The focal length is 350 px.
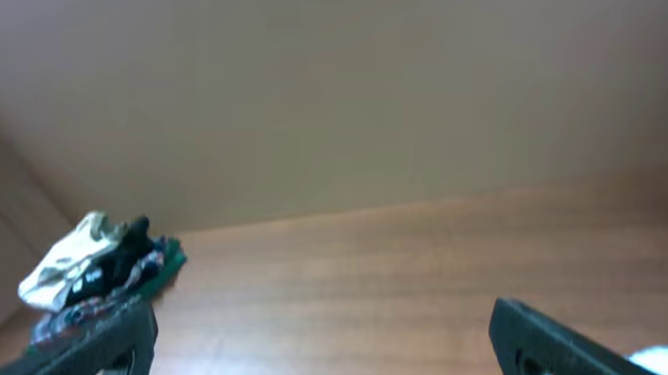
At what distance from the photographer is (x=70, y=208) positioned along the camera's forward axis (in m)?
0.922

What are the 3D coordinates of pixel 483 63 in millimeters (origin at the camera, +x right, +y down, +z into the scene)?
(220, -182, 511)

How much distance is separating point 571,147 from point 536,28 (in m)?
0.199

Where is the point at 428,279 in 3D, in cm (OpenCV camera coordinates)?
(13.4, 13.1, 49.5)

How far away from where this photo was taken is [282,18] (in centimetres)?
54.1

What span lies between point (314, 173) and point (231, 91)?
21.5 centimetres

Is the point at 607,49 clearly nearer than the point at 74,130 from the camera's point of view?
Yes

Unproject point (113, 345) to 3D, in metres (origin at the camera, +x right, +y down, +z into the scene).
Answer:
(-0.048, 0.035, 0.075)

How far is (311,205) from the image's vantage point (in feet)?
2.400

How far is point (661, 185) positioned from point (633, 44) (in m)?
0.205

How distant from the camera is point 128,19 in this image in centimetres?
59.9

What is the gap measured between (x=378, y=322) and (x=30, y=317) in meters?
0.806

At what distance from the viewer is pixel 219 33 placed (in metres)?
0.576

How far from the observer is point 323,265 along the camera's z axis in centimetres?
59.4

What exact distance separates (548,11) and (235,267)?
651mm

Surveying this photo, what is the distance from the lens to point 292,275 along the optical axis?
601mm

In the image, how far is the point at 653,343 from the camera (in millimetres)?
338

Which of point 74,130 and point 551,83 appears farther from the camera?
point 74,130

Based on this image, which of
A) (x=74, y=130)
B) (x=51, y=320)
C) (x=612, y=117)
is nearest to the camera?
(x=612, y=117)

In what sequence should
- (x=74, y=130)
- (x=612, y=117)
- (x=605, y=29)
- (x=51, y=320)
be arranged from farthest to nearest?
(x=74, y=130)
(x=51, y=320)
(x=612, y=117)
(x=605, y=29)

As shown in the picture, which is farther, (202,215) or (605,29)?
(202,215)

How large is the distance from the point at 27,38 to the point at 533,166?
963 millimetres

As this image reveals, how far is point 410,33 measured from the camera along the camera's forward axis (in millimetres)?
511
